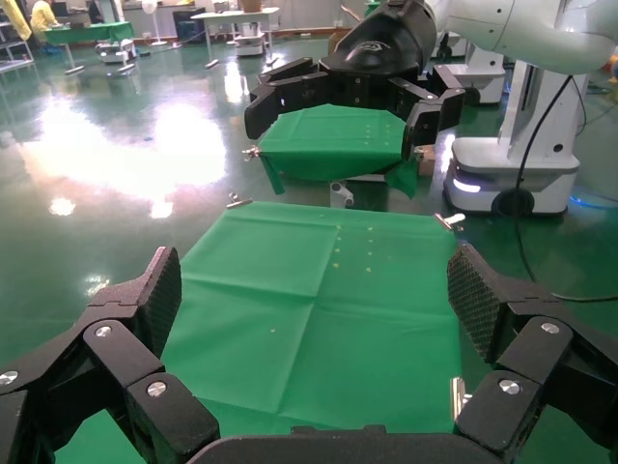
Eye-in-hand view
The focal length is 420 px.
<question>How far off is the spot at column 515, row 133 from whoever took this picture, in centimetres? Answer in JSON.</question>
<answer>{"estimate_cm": 195.6}</answer>
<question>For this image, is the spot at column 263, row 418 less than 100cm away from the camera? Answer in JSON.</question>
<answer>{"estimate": true}</answer>
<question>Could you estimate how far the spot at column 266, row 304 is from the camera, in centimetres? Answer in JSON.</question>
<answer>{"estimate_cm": 79.3}</answer>
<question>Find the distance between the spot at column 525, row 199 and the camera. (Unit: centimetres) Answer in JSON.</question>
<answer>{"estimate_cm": 212.8}</answer>
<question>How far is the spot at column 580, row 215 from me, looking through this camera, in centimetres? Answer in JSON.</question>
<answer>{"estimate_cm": 215.9}</answer>
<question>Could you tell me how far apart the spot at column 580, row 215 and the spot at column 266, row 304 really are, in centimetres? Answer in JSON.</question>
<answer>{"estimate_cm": 199.4}</answer>
